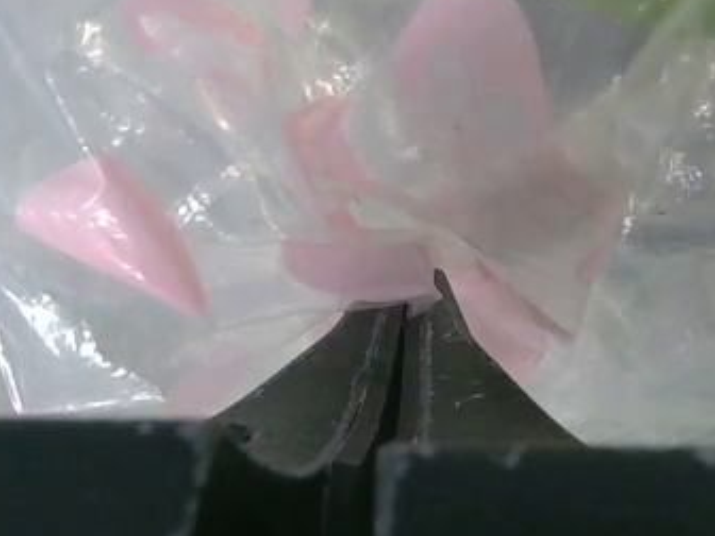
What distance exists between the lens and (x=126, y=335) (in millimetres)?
274

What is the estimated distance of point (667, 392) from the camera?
0.762 feet

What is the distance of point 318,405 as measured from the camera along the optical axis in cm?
8.7

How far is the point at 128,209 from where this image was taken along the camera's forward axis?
0.23 m

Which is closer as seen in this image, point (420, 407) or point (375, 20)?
point (420, 407)

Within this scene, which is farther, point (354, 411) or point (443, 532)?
point (354, 411)

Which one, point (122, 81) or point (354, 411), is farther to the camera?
point (122, 81)

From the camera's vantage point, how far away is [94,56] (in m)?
0.23

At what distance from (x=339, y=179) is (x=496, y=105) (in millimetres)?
44

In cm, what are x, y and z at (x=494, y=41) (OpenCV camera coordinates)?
(3.4, -5.6, 19.9)

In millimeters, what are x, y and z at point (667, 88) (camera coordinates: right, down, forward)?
(76, -44, 195)

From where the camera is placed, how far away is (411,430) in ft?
0.26

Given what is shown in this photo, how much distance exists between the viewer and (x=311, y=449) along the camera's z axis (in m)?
0.07

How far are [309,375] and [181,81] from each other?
152mm

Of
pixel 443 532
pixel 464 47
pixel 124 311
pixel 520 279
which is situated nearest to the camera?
pixel 443 532

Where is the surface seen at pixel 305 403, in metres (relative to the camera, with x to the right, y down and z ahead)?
(-0.005, 0.014, 0.088)

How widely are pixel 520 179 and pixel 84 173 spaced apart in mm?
120

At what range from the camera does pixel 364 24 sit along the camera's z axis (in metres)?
0.21

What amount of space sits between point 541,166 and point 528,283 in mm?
33

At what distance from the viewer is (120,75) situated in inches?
9.11

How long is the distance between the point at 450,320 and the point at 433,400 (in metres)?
0.03

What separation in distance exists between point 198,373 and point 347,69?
0.366 feet

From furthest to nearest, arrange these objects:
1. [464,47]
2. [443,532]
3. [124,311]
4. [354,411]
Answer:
[124,311], [464,47], [354,411], [443,532]
